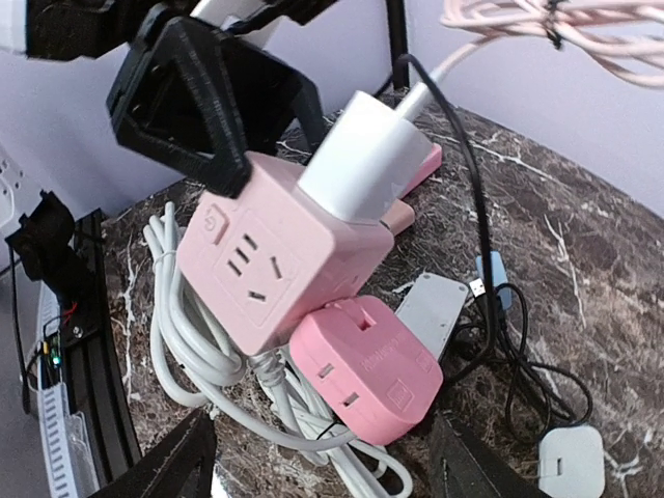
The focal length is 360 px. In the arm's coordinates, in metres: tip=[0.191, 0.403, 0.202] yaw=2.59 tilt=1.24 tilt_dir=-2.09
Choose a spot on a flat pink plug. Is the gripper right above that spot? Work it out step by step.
Flat pink plug: pixel (365, 368)
Where the gripper would land: (350, 491)
Error right in the image ≈ 0.013 m
Error up in the image ≈ 0.023 m
Image right, in the arm's axes = (cos(yaw), sin(yaw)) = (cos(2.59), sin(2.59)) = (-0.852, 0.524)
Image up, in the arm's axes = (-sin(yaw), cos(yaw)) = (-0.524, -0.852)
Move = error right × image right + error up × image up = 0.013 × (-0.852, 0.524) + 0.023 × (-0.524, -0.852) = (-0.023, -0.013) m
Target = tip + move = (0.191, 0.403) + (-0.023, -0.013) = (0.168, 0.390) m
Length of the move = √((-0.023)² + (-0.013)²) = 0.026 m
Lined up (within 0.02 m)? 0.026 ≥ 0.02, so no
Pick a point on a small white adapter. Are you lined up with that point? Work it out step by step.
Small white adapter: pixel (569, 457)
Where the gripper would land: (350, 491)
Error right in the image ≈ 0.172 m
Error up in the image ≈ -0.003 m
Image right, in the arm's axes = (cos(yaw), sin(yaw)) = (cos(2.59), sin(2.59)) = (-0.852, 0.524)
Image up, in the arm's axes = (-sin(yaw), cos(yaw)) = (-0.524, -0.852)
Move = error right × image right + error up × image up = 0.172 × (-0.852, 0.524) + (-0.003) × (-0.524, -0.852) = (-0.145, 0.093) m
Target = tip + move = (0.191, 0.403) + (-0.145, 0.093) = (0.046, 0.496) m
Length of the move = √((-0.145)² + 0.093²) = 0.172 m
Lined up (within 0.02 m)? 0.172 ≥ 0.02, so no
